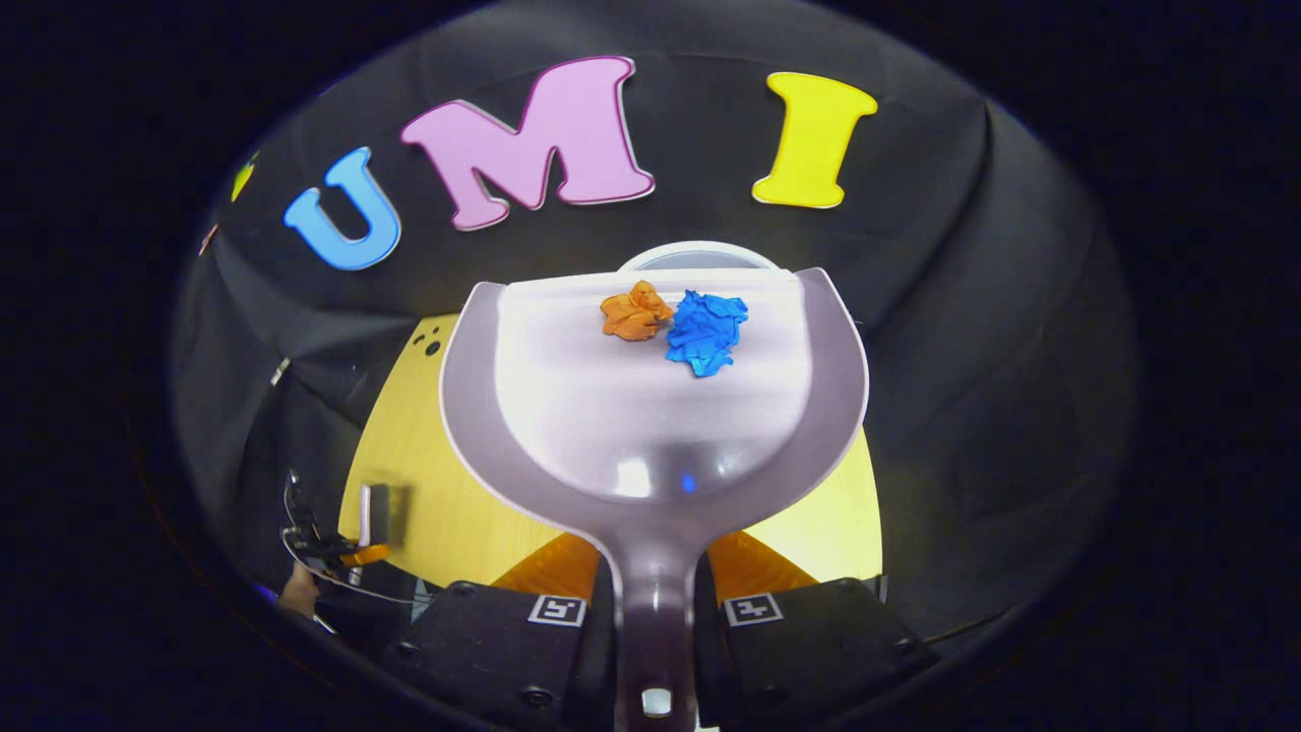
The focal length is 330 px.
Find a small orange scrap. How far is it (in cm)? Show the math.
Pixel: (634, 311)
Edge pixels: (602, 331), (662, 300)
Size in the image = √((662 - 602)² + (331 - 300)²) = 68 px
Real size ≈ 3.6 cm
Depth = focal length × real size / size in the image = 330 × 3.6 / 68 = 17.5 cm
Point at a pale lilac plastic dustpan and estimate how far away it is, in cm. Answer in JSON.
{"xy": [647, 455], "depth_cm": 14.6}
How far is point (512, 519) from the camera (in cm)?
35.5
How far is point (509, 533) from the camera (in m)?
0.34
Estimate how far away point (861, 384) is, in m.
0.12
